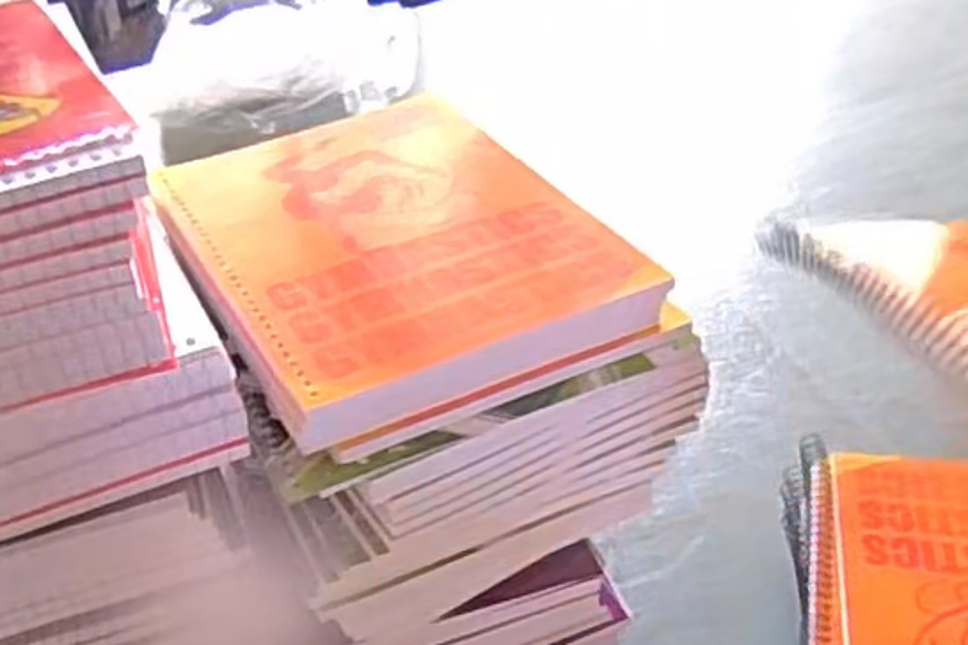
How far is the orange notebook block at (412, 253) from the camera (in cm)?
44.8
